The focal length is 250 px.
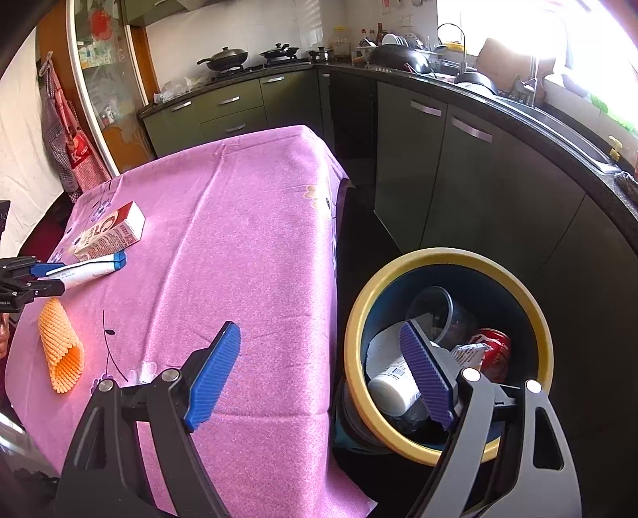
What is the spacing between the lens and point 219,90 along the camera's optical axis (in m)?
1.24

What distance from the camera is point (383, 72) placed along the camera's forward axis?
648 mm

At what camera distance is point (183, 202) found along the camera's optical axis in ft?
1.00

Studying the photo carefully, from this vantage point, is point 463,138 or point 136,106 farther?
point 136,106

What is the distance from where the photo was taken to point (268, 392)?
0.14 metres

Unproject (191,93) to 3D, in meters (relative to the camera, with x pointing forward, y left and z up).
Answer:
(1.188, 0.834, 1.134)

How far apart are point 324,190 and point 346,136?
3.744 ft

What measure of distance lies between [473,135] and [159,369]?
0.65 meters

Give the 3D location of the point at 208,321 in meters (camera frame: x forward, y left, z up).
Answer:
(0.179, 0.087, -0.047)

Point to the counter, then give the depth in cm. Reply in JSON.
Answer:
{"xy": [299, 65], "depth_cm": 124.8}

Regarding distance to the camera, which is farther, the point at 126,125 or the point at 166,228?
the point at 126,125

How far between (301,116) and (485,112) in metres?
1.45

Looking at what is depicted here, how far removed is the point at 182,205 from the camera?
0.30 meters

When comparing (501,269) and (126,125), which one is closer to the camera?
(501,269)

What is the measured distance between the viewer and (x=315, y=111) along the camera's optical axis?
151.5cm

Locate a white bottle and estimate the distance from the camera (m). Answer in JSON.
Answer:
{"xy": [392, 388], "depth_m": 0.191}

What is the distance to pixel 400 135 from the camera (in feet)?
2.39

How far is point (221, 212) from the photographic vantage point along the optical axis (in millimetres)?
273

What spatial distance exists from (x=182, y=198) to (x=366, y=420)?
0.35 metres
